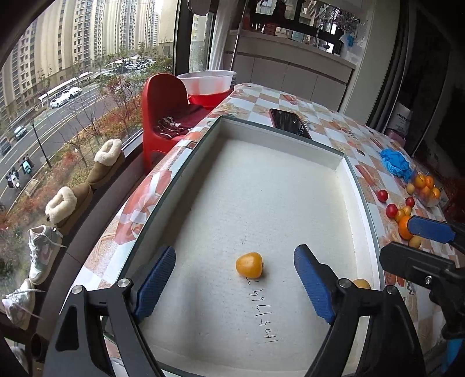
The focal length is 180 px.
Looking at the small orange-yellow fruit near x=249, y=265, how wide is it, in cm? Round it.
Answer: 2 cm
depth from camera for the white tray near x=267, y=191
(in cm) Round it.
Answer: 21 cm
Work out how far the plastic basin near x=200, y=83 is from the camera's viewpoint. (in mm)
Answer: 876 mm
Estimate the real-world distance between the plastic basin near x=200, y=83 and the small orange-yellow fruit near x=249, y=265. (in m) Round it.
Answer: 1.06 m
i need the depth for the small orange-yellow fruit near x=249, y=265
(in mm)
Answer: 124 mm
